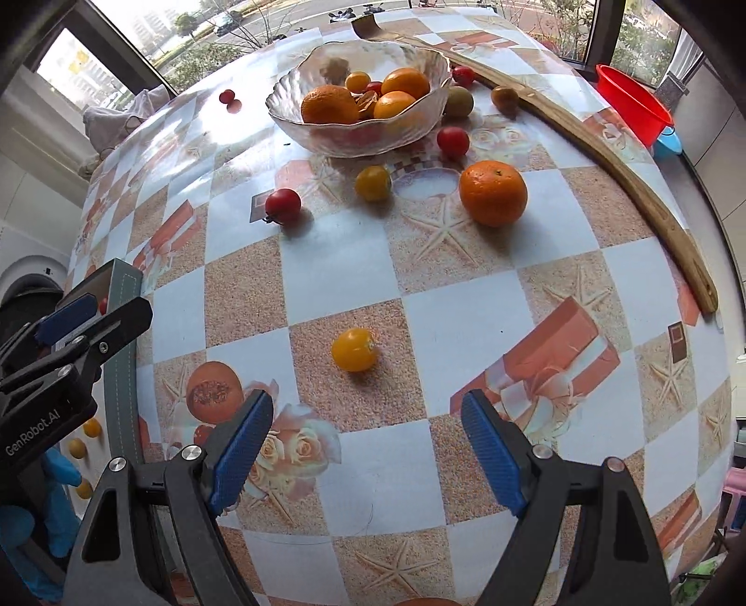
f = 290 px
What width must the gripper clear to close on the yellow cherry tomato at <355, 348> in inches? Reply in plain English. Probably around 0.9 inches.
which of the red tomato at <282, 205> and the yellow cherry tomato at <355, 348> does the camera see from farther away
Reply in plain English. The red tomato, by depth.
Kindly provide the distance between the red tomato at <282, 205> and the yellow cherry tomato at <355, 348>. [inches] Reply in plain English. 3.9 inches or so.
